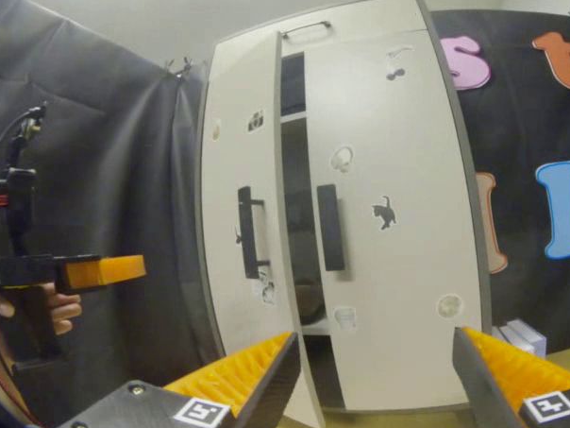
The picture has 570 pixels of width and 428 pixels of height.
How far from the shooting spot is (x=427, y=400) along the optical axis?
16.14 inches

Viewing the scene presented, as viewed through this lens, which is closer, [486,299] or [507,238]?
[486,299]

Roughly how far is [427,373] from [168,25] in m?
2.37

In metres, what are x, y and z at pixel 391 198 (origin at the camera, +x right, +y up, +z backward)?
(0.172, 0.028, -0.470)

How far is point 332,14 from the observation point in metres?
0.56

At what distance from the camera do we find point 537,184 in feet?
2.05

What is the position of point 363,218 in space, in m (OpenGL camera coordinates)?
(0.130, -0.009, -0.489)

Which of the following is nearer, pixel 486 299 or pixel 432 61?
pixel 486 299

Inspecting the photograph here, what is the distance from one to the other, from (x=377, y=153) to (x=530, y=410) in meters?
0.48

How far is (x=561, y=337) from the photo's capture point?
0.57 meters

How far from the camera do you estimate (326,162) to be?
522 millimetres

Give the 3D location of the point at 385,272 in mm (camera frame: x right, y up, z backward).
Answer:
(162, -111, -468)

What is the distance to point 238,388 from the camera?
97 millimetres

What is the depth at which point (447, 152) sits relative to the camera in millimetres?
431

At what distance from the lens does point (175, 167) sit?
111.8 cm

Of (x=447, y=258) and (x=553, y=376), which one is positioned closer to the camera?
(x=553, y=376)

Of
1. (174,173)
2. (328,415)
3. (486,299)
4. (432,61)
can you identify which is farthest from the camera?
(174,173)

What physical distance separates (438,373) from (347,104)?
57.8 centimetres

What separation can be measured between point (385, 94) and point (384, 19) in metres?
0.24

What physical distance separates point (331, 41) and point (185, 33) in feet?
5.78

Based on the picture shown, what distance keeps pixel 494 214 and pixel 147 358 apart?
50.75 inches

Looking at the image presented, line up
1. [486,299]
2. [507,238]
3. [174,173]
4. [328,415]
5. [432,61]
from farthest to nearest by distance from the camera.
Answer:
1. [174,173]
2. [507,238]
3. [328,415]
4. [432,61]
5. [486,299]

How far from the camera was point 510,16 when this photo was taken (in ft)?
2.03
